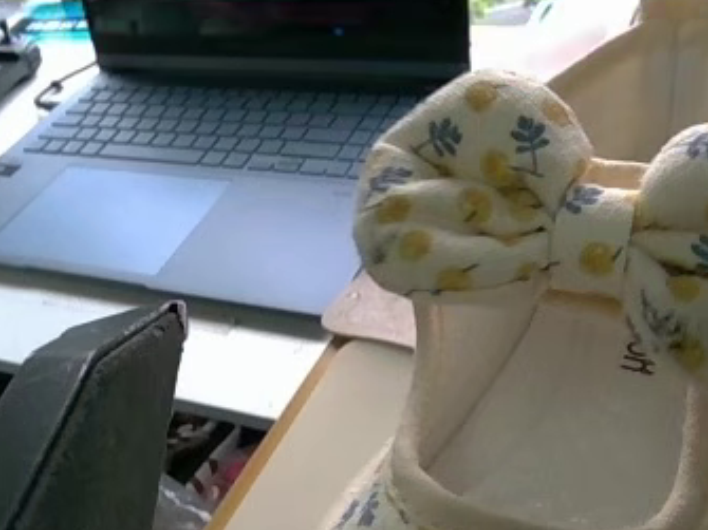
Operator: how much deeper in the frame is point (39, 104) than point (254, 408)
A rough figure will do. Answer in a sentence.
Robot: The gap is 29 centimeters.
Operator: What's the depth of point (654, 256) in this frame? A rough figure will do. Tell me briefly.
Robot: Estimated at 12 centimeters.
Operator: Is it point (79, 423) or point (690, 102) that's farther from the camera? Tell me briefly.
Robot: Point (690, 102), by depth.
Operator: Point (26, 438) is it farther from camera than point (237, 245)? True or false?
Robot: false
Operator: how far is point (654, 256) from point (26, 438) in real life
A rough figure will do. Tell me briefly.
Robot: Around 9 centimeters, point to point.
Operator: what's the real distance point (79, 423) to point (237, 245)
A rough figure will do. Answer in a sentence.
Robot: It comes to 42 centimeters.
